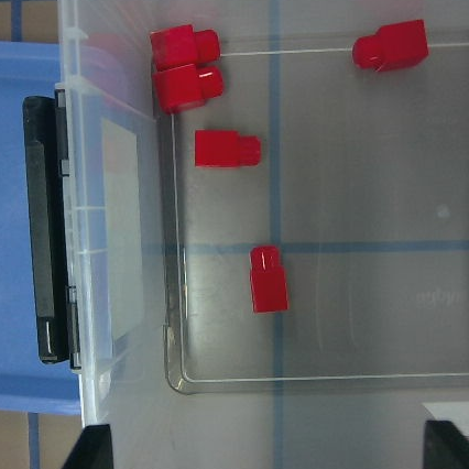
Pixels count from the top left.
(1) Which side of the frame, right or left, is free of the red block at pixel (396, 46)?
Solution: Left
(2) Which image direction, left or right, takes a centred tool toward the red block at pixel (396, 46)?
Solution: Right
